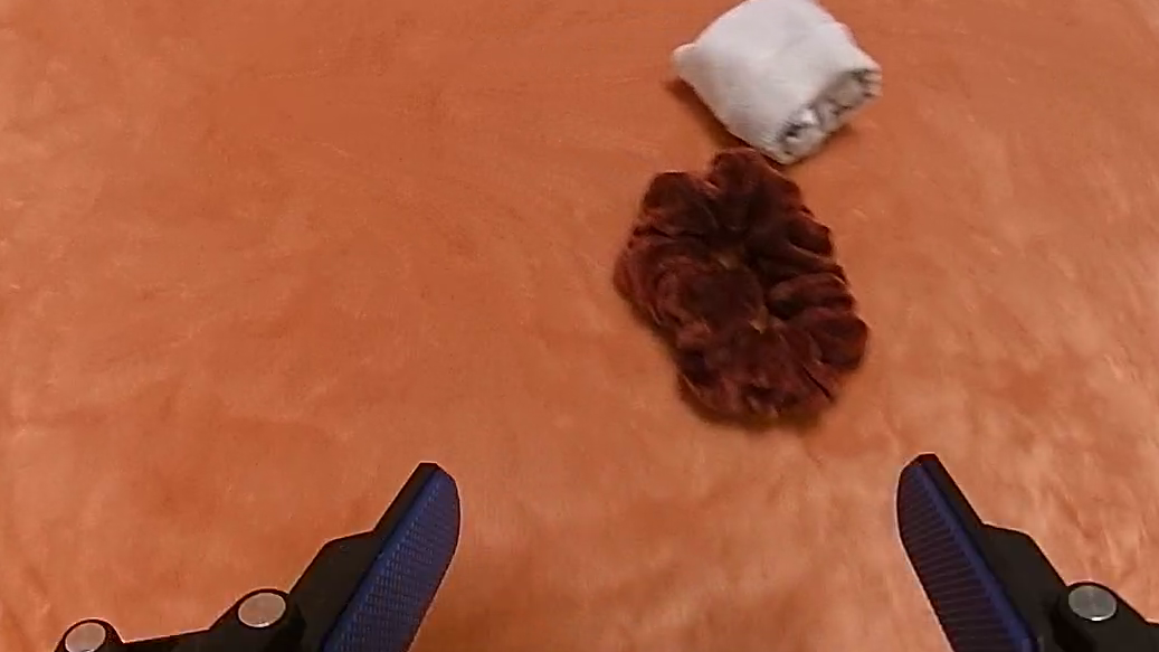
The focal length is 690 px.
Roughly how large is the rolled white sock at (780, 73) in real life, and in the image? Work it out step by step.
Physical size ≈ 5.8 cm
Endpoints: (726, 12), (833, 133)
Apparent size = √((833 − 726)² + (133 − 12)²) = 162 px
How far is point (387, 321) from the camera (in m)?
0.191
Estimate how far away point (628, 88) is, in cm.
24.5
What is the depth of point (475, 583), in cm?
17.0
